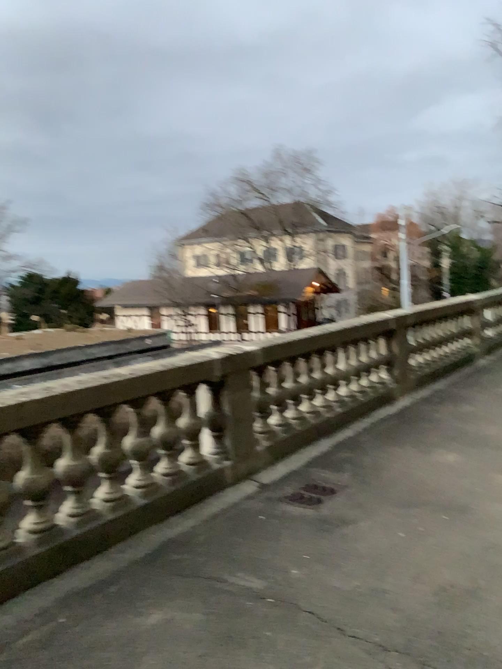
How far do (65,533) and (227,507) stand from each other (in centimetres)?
122

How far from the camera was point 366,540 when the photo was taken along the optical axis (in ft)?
10.9

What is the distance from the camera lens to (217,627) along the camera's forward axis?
260 cm

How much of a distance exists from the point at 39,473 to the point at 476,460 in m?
3.40

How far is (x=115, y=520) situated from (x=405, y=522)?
1.85 metres

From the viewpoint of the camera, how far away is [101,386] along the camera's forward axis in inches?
134

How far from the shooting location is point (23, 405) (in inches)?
119

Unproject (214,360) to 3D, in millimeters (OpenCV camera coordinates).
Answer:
(-270, 255, 4215)

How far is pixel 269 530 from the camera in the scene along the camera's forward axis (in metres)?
3.62

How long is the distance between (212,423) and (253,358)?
0.64 m

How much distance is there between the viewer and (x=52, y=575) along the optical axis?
10.4ft

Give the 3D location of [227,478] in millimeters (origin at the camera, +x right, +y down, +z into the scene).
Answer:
(-178, 1203, 4406)

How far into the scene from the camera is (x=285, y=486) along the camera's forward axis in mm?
4461

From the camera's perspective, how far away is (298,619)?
2592 millimetres

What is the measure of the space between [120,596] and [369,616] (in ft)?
4.29

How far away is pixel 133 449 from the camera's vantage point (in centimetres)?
369

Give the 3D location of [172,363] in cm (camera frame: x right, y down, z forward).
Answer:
(-55, 26, 393)
